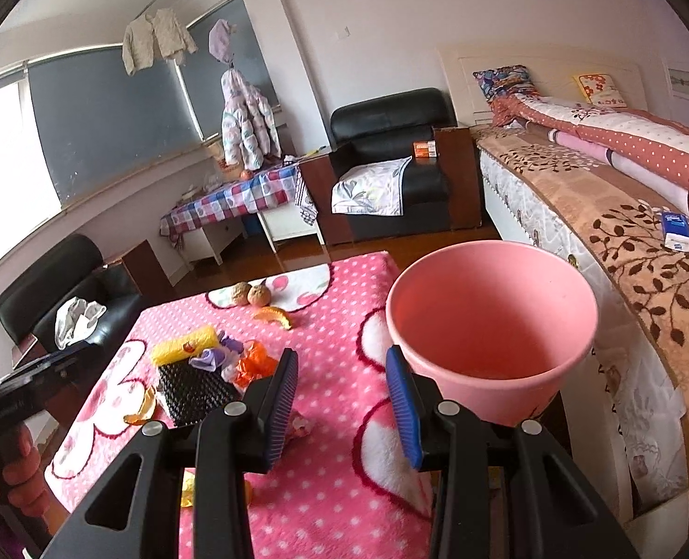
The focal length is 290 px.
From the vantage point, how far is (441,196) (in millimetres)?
1338

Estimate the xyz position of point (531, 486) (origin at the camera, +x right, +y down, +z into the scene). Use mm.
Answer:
(47, 52, 46)

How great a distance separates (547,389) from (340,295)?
10.92 inches

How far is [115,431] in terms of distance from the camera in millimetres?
256

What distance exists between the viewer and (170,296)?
4.040 feet

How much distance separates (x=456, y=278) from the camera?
351mm

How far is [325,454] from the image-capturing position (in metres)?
0.201

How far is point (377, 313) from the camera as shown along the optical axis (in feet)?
1.059

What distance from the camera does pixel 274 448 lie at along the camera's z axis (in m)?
0.070

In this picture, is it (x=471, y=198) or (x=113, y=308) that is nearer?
(x=113, y=308)

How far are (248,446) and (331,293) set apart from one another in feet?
1.099

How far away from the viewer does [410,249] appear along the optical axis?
143.7cm

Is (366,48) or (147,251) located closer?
(147,251)

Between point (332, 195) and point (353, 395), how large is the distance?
4.511ft

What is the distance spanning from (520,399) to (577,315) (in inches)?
5.15

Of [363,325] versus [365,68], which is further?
[365,68]

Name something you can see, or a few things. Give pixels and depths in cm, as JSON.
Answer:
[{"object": "pink bucket", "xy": [491, 328], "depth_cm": 37.8}]

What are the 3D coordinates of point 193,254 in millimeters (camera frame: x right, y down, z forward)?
(-1219, -203, 2081)
